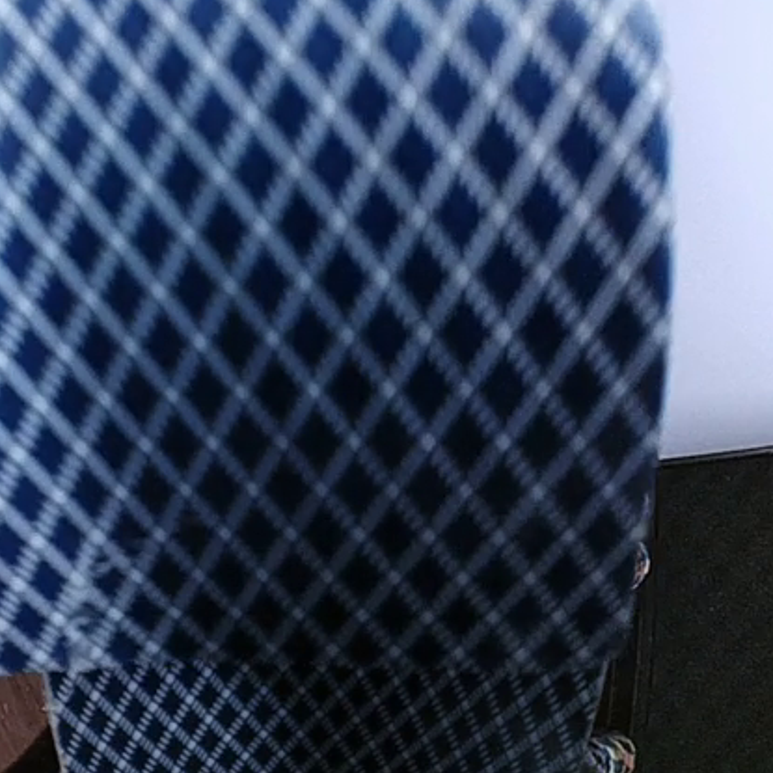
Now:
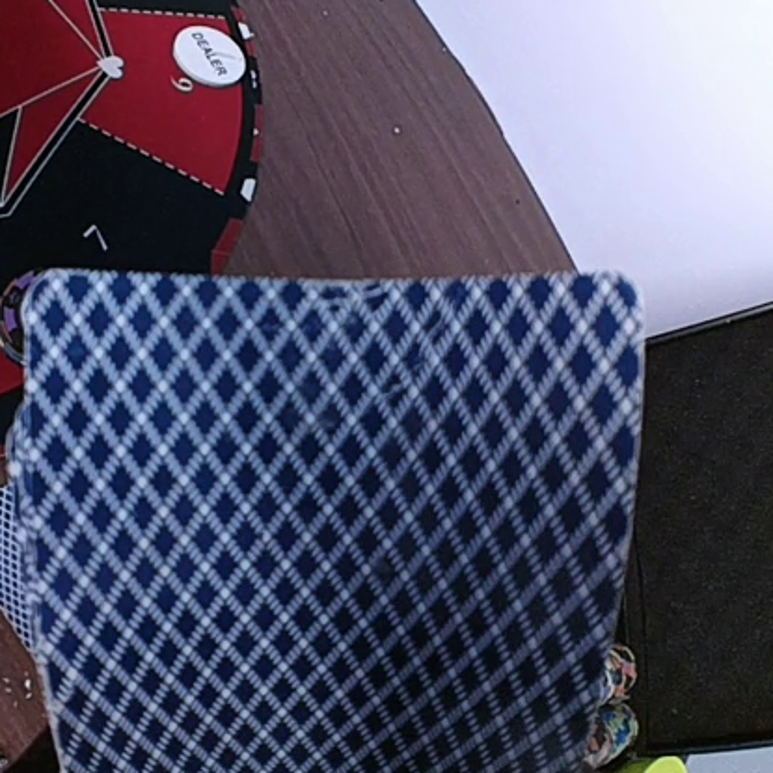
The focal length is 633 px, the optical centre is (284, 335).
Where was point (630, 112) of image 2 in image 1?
[710, 233]
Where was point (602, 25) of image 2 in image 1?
[699, 144]
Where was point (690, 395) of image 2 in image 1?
[724, 515]
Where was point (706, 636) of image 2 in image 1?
[702, 738]
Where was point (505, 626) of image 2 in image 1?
on the gripper
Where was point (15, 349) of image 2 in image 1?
hidden
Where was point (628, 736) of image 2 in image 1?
out of view
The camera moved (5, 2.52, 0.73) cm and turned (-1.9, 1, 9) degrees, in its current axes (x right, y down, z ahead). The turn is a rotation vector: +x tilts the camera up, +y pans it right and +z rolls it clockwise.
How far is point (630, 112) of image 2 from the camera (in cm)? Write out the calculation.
Same point in image 1: (710, 233)
Lens distortion: too large to triangulate
Estimated depth ≈ 43.2 cm
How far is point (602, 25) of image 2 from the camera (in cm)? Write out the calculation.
Same point in image 1: (699, 144)
Lens distortion: too large to triangulate
Estimated depth ≈ 42.0 cm
